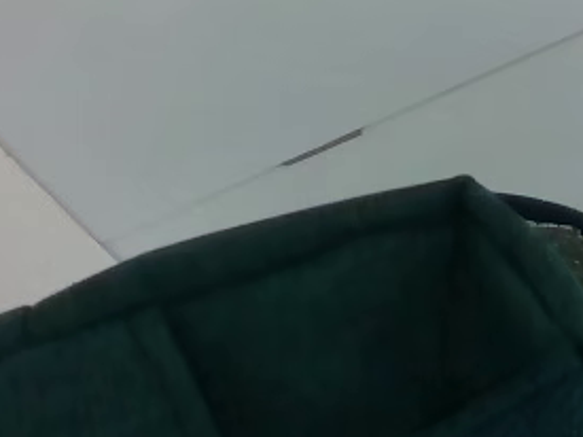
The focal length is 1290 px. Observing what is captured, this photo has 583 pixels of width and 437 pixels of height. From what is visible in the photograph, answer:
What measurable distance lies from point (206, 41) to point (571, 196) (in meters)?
0.326

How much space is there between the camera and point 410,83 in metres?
0.626

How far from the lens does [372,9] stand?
56.6 centimetres

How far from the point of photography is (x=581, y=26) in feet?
2.071

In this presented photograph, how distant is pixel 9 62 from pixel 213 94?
98mm

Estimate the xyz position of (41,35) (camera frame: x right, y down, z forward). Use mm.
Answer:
(-98, -72, 516)

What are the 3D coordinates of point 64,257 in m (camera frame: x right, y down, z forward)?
(-0.104, 0.018, 0.608)

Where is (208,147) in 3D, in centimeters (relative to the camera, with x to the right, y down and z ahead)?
(-3.9, -3.4, 62.0)

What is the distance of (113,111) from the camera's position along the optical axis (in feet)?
1.881

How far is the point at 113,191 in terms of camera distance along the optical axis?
62.9cm

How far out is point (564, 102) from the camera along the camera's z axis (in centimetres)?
69.1

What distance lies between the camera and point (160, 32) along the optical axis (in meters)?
0.537

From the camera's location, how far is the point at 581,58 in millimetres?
657

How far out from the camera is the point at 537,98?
0.677 m
